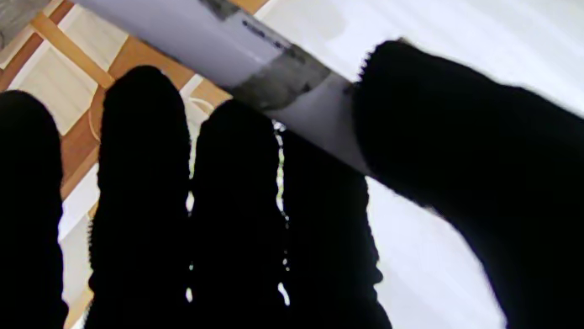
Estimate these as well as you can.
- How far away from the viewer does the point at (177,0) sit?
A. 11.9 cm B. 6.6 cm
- B
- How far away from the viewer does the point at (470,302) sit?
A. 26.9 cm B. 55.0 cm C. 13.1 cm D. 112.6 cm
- A
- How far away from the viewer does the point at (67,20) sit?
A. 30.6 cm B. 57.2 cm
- A
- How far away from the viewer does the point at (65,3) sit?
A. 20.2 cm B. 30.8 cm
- B
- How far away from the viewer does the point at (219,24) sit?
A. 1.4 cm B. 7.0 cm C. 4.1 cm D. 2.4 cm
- B
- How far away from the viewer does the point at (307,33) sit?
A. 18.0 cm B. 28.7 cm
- B
